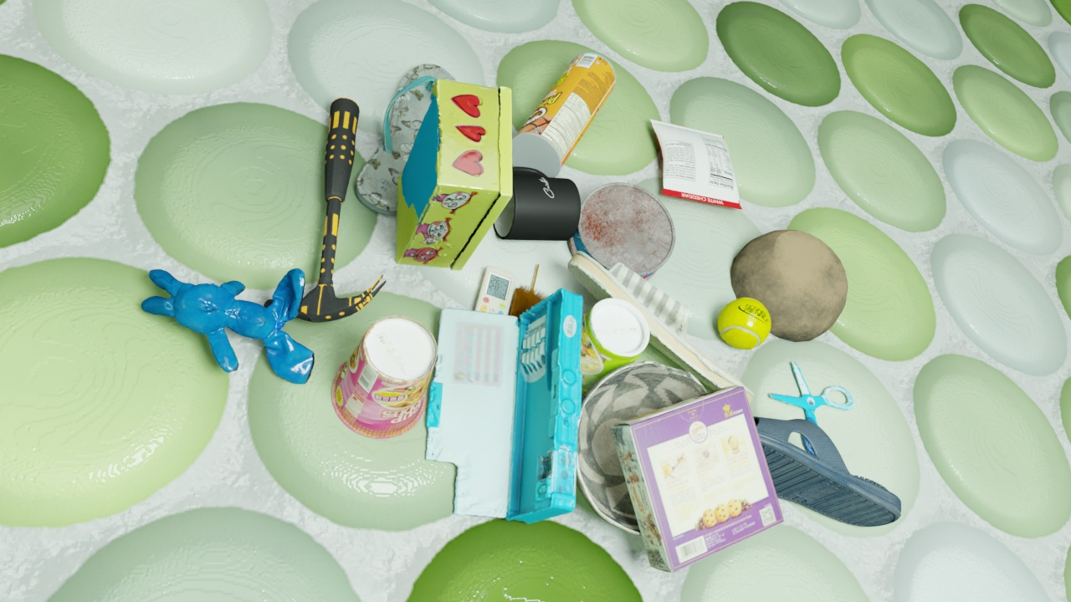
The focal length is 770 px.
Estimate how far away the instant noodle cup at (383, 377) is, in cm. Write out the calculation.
Opposite edges: (384, 318), (383, 438)
True size parallel to the image plane ≈ 11.8 cm
Size in pixels = √((384 − 383)² + (438 − 318)²) = 120 px
Distance = focal length × true size / size in pixels = 770 × 11.8 / 120 = 75.7 cm
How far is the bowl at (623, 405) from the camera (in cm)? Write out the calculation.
Opposite edges: (672, 366), (599, 517)
True size parallel to the image plane ≈ 17.7 cm
Size in pixels = √((672 − 599)² + (517 − 366)²) = 168 px
Distance = focal length × true size / size in pixels = 770 × 17.7 / 168 = 81.1 cm
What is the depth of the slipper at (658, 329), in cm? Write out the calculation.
Opposite edges: (575, 253), (751, 401)
True size parallel to the image plane ≈ 27.1 cm
Size in pixels = √((751 − 575)² + (401 − 253)²) = 230 px
Distance = focal length × true size / size in pixels = 770 × 27.1 / 230 = 90.7 cm
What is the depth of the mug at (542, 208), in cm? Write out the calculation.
Opposite edges: (494, 221), (579, 221)
True size parallel to the image plane ≈ 10.6 cm
Size in pixels = 579 − 494 = 85 px
Distance = focal length × true size / size in pixels = 770 × 10.6 / 85 = 96.0 cm
